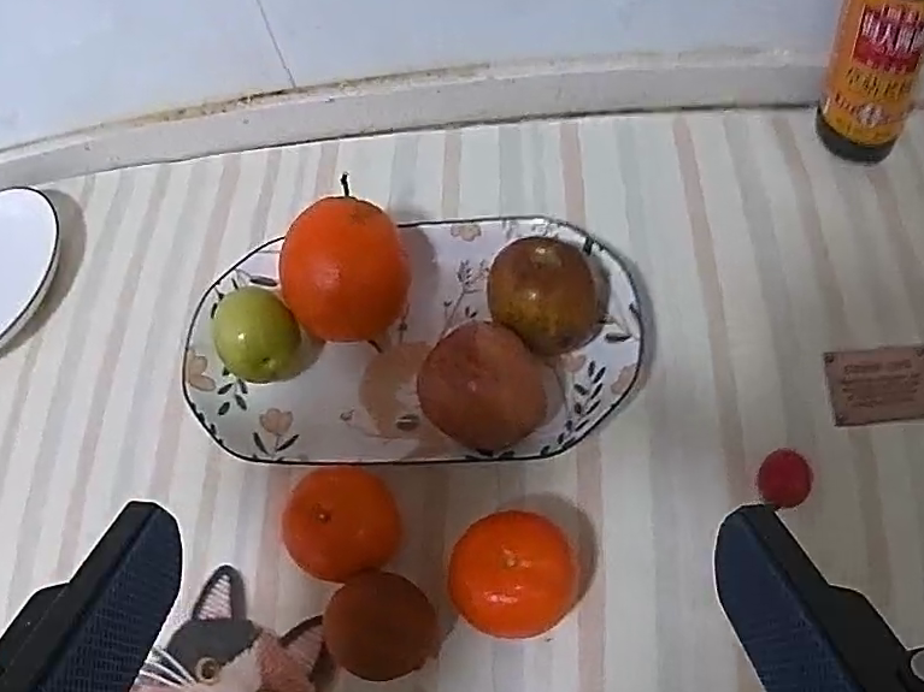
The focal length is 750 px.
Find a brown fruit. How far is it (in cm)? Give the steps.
Location: (481, 384)
Edge pixels: (437, 342), (528, 434)
Size in the image = √((528 - 437)² + (434 - 342)²) = 129 px
True size ≈ 6.4 cm
Depth = focal length × true size / size in the image = 750 × 6.4 / 129 = 37.2 cm
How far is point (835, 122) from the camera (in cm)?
45.7
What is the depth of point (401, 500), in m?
0.41
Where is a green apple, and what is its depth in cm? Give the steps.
Location: (253, 330)
Edge pixels: (228, 295), (283, 377)
Size in the image = √((283 - 228)² + (377 - 295)²) = 99 px
True size ≈ 5.8 cm
Depth = focal length × true size / size in the image = 750 × 5.8 / 99 = 43.9 cm
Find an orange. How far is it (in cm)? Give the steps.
Location: (513, 569)
Edge pixels: (448, 574), (577, 574)
Size in the image = 577 - 448 = 129 px
True size ≈ 6.1 cm
Depth = focal length × true size / size in the image = 750 × 6.1 / 129 = 35.5 cm
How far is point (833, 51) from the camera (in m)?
0.47
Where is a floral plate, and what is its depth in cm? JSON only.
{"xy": [346, 406], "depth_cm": 43.7}
